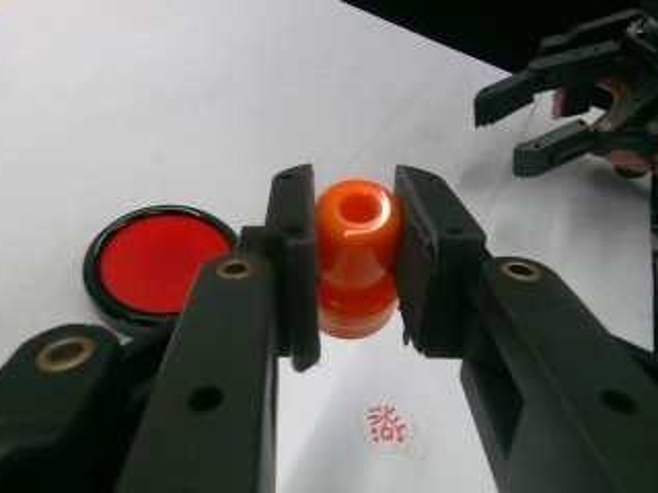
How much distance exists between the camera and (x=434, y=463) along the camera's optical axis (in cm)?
17.4

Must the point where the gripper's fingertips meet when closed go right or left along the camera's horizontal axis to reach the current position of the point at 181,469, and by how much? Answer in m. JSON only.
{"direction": "left", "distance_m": 0.018}

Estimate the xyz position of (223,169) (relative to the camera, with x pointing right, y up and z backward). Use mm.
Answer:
(-62, 45, -261)

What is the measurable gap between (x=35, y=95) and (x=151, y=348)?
26.7 centimetres

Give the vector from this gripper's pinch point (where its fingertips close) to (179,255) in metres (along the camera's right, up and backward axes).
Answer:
(-0.070, -0.009, -0.091)

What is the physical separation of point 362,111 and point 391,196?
0.250 m

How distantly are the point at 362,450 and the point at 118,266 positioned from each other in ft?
0.412

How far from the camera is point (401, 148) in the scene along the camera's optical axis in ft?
1.033

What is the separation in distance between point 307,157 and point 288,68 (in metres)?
0.113

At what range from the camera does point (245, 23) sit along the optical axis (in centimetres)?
39.4

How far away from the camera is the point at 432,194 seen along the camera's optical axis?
0.097 metres

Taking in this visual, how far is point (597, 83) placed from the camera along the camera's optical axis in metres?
0.295

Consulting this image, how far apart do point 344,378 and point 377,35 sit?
36.4 cm

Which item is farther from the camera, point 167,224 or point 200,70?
point 200,70

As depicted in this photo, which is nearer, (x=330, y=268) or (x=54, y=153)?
(x=330, y=268)

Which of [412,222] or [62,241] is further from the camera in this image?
[62,241]

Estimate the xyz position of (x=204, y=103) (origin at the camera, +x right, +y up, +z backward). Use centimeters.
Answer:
(-8.4, 9.7, -30.0)

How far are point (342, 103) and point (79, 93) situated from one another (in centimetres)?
17.9

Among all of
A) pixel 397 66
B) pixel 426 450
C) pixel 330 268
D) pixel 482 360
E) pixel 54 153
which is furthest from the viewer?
pixel 397 66

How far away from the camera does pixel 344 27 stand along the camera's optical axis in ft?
1.421

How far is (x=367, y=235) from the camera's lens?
0.098 metres

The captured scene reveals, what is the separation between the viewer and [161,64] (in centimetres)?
32.1

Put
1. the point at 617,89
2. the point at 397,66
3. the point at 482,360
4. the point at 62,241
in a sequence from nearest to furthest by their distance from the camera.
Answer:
the point at 482,360
the point at 62,241
the point at 617,89
the point at 397,66

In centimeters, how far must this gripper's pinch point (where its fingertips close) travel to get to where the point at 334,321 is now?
2.3

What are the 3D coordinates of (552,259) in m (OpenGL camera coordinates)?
(0.135, -0.008, -0.272)

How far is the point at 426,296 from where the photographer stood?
86 mm

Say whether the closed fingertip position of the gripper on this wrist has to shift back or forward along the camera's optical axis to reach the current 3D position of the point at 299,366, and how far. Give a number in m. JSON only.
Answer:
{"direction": "back", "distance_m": 0.020}
